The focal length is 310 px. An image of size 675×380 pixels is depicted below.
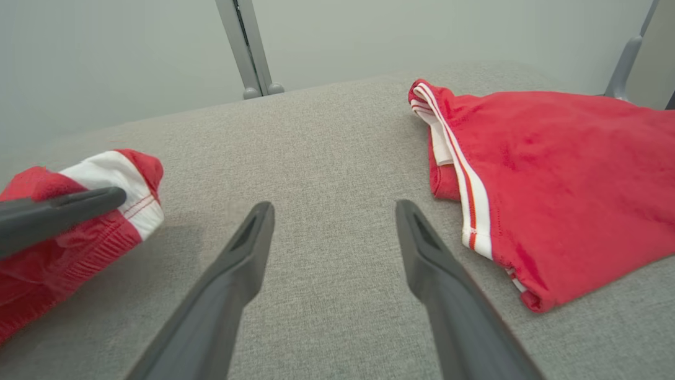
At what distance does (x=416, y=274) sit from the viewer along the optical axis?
8.5 centimetres

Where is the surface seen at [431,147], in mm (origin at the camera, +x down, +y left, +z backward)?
(-39, -85, -284)

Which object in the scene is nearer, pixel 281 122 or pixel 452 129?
pixel 452 129

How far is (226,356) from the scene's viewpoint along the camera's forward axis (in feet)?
0.217

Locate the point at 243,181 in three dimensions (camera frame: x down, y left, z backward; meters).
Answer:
(-0.007, 0.086, -0.277)

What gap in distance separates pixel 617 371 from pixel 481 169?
140 millimetres

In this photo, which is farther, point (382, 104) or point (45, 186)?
point (382, 104)

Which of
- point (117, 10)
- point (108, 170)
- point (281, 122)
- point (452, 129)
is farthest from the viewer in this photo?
point (117, 10)

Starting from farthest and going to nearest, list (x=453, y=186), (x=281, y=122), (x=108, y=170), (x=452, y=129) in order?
(x=281, y=122) → (x=452, y=129) → (x=453, y=186) → (x=108, y=170)

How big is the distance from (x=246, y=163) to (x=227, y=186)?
0.035 metres

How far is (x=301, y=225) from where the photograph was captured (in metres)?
0.236

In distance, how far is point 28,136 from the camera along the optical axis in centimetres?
76.3

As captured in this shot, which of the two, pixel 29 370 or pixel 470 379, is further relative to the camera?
pixel 29 370

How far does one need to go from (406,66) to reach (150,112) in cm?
69.0

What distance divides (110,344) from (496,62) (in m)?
0.537

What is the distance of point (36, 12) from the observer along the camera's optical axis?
595 millimetres

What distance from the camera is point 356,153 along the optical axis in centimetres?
29.3

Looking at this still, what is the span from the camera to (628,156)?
0.221 metres

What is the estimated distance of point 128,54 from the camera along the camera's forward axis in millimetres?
686

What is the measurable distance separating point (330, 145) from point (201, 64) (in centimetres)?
59.9

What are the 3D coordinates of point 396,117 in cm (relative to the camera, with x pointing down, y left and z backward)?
(-8.0, -6.4, -33.7)

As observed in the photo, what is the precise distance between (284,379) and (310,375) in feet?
0.048

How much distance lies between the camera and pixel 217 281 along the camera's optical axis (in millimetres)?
74
